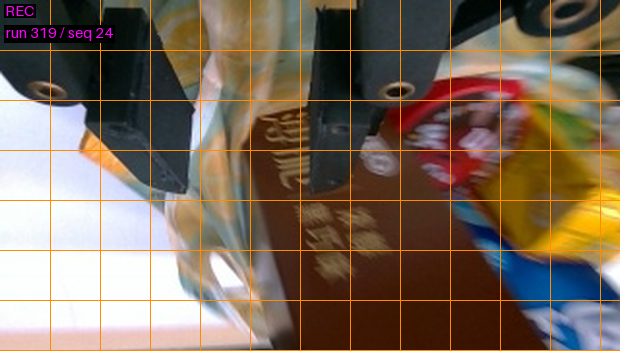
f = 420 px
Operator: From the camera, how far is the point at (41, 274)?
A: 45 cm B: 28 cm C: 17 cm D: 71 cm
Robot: B
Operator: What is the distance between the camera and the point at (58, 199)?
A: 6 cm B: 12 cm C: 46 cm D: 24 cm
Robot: D
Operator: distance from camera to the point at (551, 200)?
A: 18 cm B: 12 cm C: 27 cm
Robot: A
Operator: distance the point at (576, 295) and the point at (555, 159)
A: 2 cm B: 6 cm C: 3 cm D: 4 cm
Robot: B
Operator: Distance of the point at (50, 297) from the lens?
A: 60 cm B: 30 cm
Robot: B
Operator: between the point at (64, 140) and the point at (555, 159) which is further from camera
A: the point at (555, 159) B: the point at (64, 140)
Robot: B
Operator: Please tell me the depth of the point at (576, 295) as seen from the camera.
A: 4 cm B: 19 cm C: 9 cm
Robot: B
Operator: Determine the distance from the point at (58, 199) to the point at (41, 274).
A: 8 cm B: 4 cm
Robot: A
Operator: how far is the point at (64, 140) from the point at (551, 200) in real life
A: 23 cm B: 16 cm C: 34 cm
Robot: A
